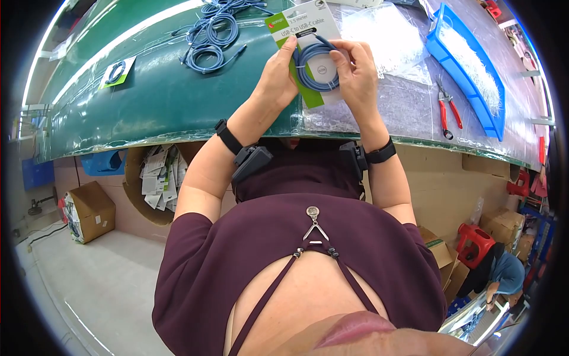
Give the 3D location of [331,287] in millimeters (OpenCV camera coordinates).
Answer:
(51, 119, 159)

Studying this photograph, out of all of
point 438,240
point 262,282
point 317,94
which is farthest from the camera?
point 438,240

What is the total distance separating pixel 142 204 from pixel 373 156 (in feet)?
3.586

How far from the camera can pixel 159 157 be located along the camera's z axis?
784mm

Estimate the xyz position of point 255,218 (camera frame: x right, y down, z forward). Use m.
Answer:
(-0.034, 0.056, 0.223)

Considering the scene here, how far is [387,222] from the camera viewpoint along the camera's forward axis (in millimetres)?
211

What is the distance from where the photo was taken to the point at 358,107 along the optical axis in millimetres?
241

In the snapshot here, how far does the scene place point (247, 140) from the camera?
28.9cm

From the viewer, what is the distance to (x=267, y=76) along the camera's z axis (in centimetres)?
23.9

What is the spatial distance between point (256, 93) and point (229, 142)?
0.090m

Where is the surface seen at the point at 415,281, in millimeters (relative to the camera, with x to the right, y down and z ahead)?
(156, 127, 144)

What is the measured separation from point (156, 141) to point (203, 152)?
200mm

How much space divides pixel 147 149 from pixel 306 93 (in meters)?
0.974

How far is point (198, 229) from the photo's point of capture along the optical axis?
22.1 cm

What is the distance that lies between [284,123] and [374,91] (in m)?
0.188

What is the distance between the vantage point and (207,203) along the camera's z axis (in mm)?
287

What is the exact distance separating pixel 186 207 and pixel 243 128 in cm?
15.7

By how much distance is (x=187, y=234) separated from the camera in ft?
0.697

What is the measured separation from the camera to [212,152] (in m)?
0.286

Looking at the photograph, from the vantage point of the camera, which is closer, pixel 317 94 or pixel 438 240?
pixel 317 94

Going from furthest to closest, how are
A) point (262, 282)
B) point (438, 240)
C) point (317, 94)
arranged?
point (438, 240), point (317, 94), point (262, 282)

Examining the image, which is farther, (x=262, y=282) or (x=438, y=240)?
(x=438, y=240)
